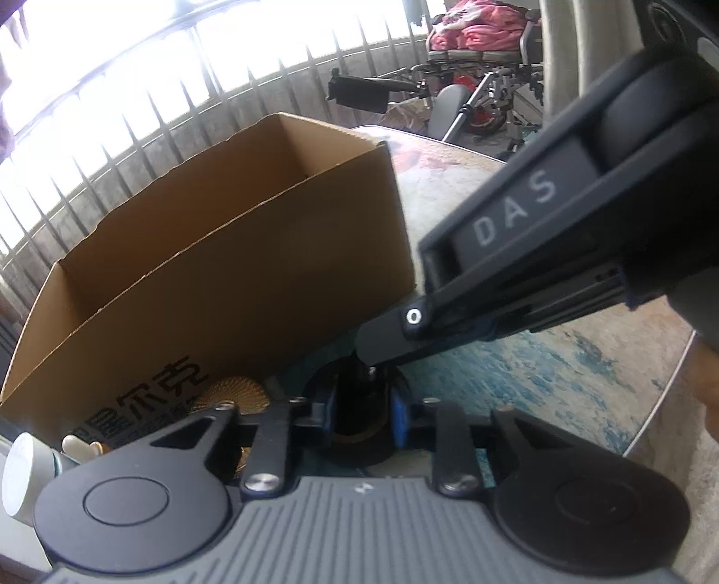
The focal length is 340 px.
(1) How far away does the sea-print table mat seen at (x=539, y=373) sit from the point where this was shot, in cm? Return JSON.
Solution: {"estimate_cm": 17.0}
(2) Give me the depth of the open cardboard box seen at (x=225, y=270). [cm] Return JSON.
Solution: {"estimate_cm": 15.1}
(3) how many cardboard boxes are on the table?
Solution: just one
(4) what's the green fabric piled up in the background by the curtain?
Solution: it's pink, not green, some kind of cloth
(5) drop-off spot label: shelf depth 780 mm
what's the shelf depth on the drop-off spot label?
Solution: 780 mm
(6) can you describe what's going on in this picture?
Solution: a dark gripper is reaching over a table with a blue and cream pattern, with a dark round object between its jaws. an open brown carton sits behind it, next to a few small items. in the background there's a metal railing with bright light coming through and some pink cloth on top of a wheeled thing.
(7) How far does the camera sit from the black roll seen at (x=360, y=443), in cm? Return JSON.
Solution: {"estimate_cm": 14.1}
